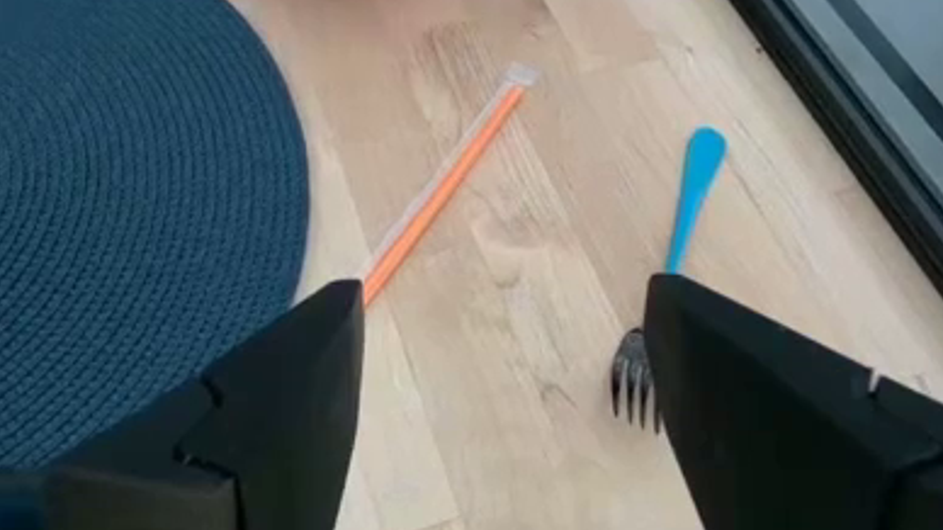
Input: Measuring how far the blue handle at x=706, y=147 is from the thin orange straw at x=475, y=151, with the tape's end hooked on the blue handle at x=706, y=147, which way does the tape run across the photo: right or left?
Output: left
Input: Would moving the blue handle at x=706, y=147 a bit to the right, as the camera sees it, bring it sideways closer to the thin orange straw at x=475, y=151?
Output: no
